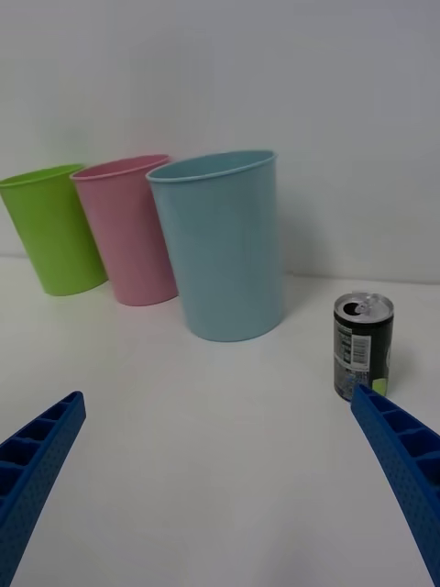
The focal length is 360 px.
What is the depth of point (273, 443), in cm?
33.6
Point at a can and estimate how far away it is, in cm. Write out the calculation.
Pixel: (362, 328)
Endpoints: (335, 346), (390, 346)
Apparent size = 390 - 335 = 55 px
Actual size ≈ 4.8 cm
Distance = focal length * actual size / apparent size = 360 * 4.8 / 55 = 31.4 cm
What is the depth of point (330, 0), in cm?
43.1
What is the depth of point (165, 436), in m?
0.364
